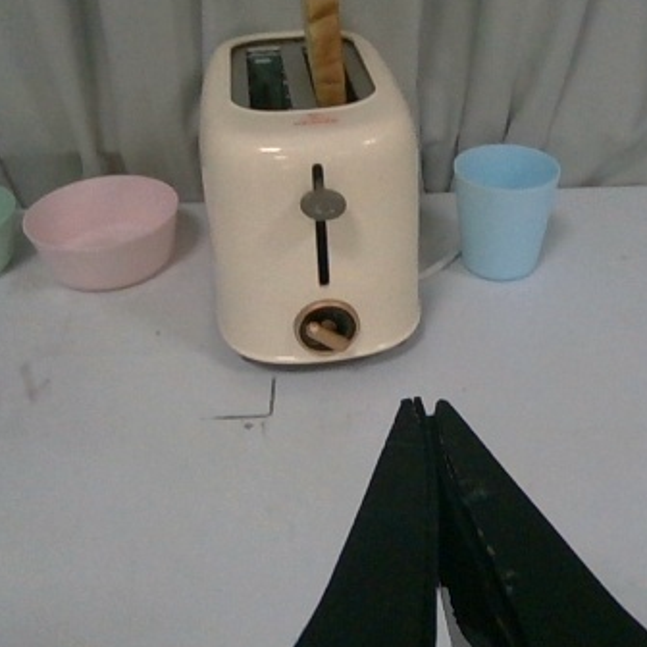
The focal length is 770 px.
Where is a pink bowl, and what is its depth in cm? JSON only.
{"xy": [128, 214], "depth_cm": 64.4}
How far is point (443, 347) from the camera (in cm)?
51.4
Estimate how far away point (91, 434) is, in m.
0.45
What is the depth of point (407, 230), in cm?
45.8
